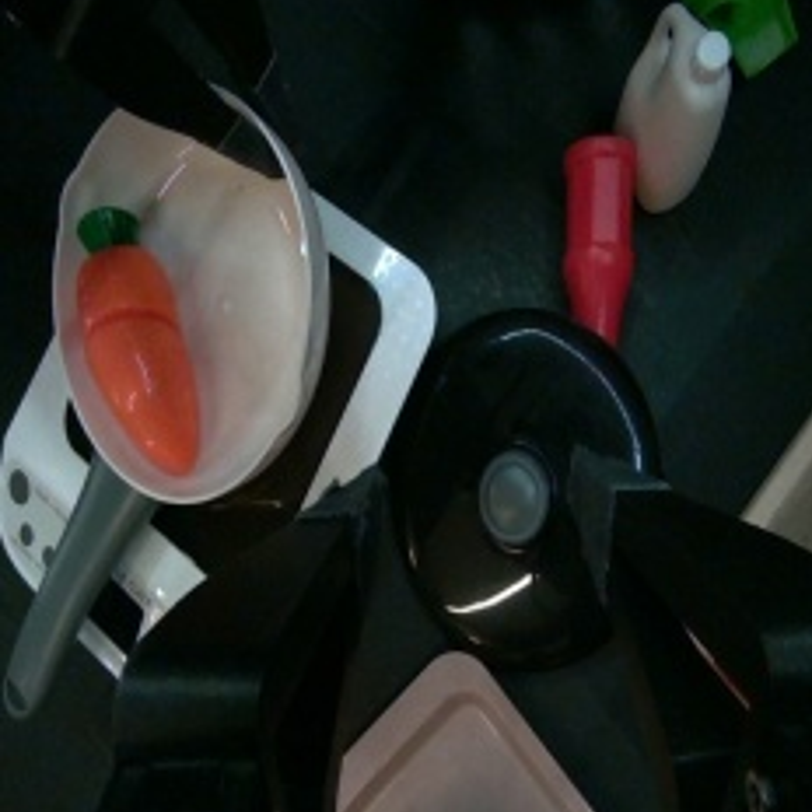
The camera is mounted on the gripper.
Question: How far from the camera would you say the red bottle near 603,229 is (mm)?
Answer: 231 mm

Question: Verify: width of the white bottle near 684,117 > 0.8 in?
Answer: yes

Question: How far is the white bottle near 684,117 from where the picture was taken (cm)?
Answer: 20.9 cm

